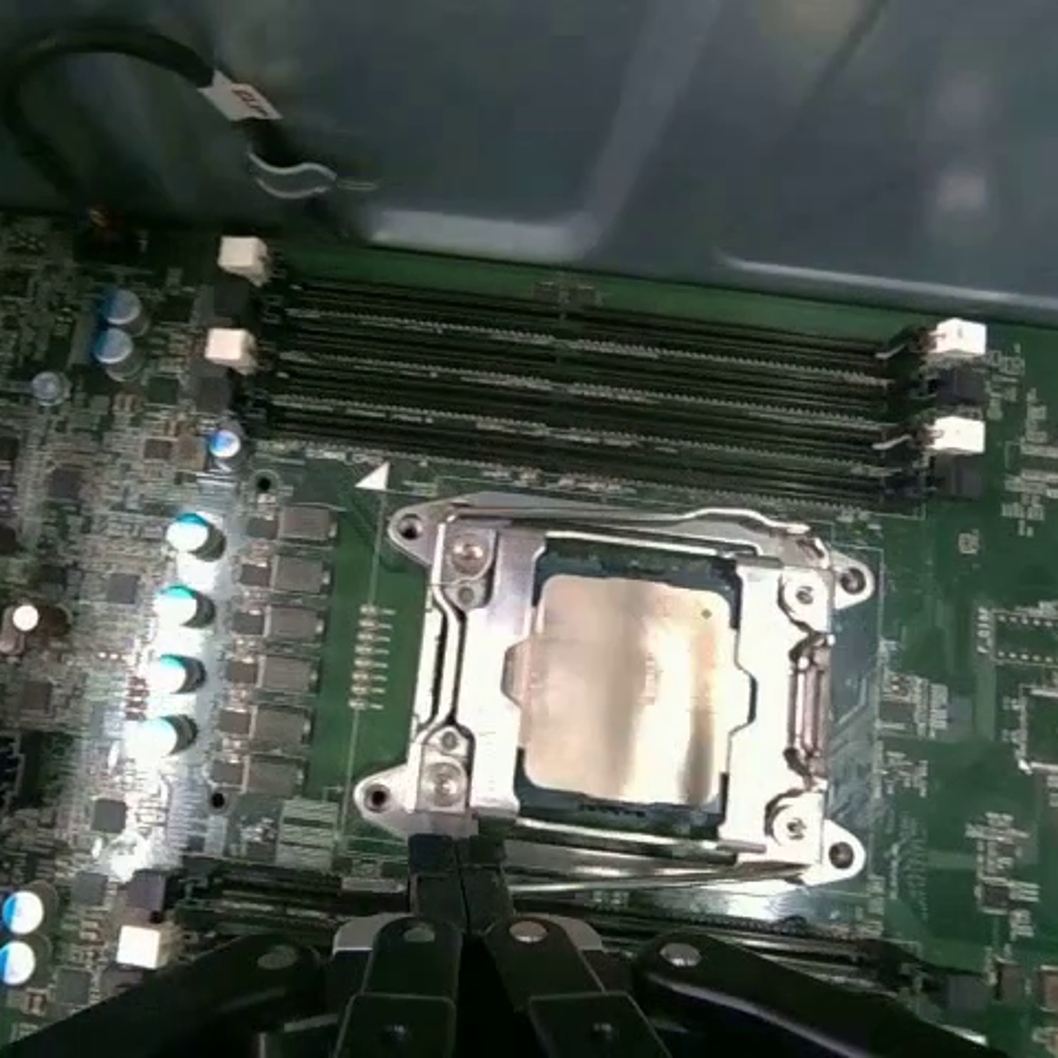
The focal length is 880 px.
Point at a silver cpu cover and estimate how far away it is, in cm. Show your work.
Pixel: (474, 662)
Opposite edges: (605, 886), (628, 512)
Size in the image = √((628 - 605)² + (886 - 512)²) = 375 px
True size ≈ 7.6 cm
Distance from the camera = focal length · true size / size in the image = 880 · 7.6 / 375 = 17.8 cm
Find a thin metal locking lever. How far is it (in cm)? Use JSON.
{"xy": [721, 516], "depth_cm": 18.3}
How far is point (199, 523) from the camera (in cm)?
17.7
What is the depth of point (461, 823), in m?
0.174
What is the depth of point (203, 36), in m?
0.143
